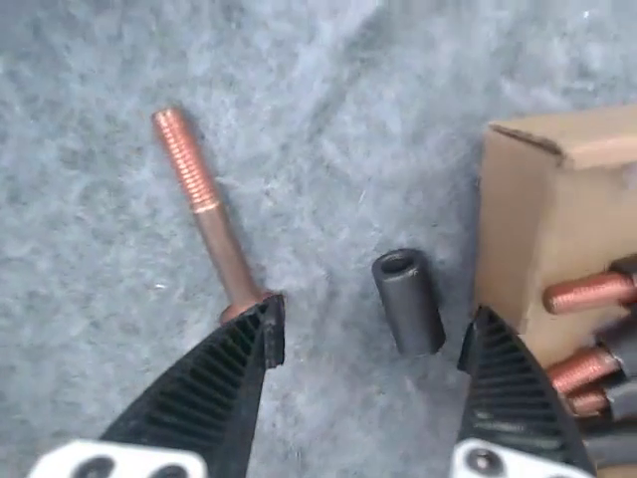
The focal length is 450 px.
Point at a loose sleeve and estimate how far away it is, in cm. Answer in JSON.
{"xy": [409, 305], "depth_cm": 15.3}
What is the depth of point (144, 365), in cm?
16.9
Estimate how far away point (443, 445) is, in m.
0.209
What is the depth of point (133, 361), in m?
0.168
